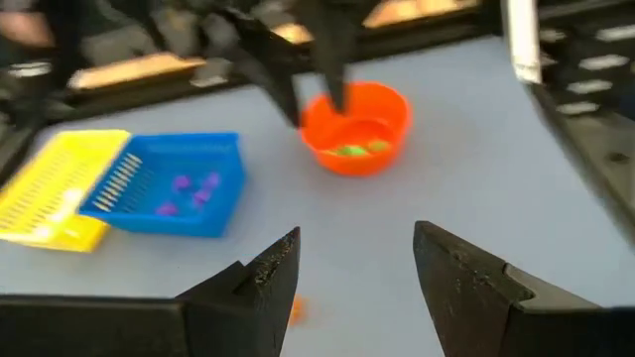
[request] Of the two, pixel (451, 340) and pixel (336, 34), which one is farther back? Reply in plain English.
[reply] Between pixel (451, 340) and pixel (336, 34), the greater distance from the camera belongs to pixel (336, 34).
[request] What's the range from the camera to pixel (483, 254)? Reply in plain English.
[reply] Looking through the camera, pixel (483, 254) is about 7.7 cm away.
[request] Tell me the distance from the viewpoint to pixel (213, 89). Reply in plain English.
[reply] The z-distance from the camera to pixel (213, 89) is 50.4 cm.
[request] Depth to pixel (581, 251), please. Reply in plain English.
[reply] The distance between the lens and pixel (581, 251) is 25.7 cm.
